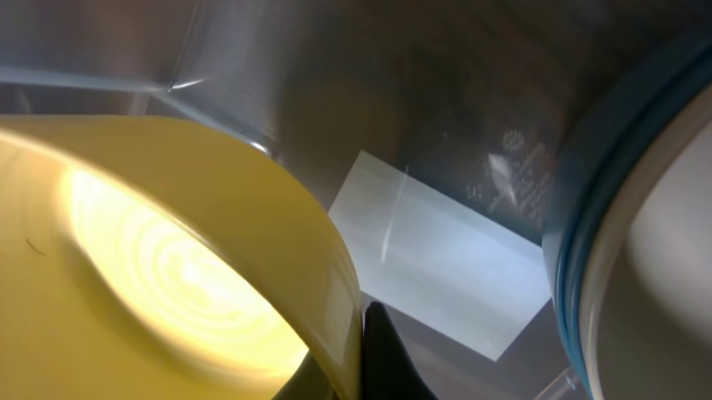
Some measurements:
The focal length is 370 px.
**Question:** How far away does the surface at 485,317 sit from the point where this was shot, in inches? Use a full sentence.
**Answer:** The surface at 485,317 is at a depth of 8.1 inches.

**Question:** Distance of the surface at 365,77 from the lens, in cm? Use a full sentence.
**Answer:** Relative to the camera, the surface at 365,77 sits at a depth of 17.3 centimeters.

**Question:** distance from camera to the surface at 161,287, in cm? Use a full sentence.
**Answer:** Looking through the camera, the surface at 161,287 is about 13.3 centimeters away.

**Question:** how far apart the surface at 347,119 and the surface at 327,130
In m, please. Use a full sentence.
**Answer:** Measured point to point, the surface at 347,119 and the surface at 327,130 are 0.012 meters apart.

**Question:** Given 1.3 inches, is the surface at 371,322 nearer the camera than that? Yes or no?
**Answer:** No

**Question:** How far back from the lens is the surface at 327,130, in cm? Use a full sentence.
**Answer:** The z-distance from the camera to the surface at 327,130 is 18.4 centimeters.

